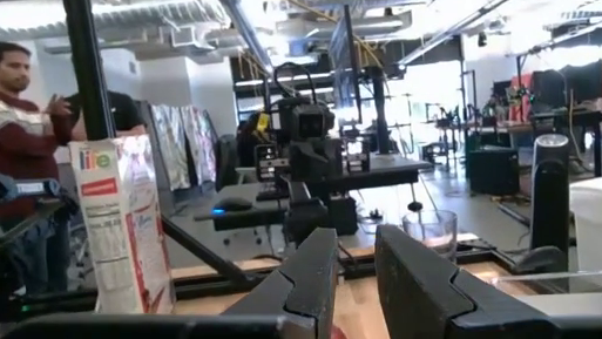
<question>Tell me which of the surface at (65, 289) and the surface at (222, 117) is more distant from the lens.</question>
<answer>It's the surface at (222, 117).</answer>
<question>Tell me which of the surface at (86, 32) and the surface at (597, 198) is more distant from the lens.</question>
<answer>It's the surface at (597, 198).</answer>
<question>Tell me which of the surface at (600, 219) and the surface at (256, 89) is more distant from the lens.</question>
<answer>It's the surface at (256, 89).</answer>
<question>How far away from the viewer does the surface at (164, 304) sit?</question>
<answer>The surface at (164, 304) sits about 0.65 metres away.</answer>
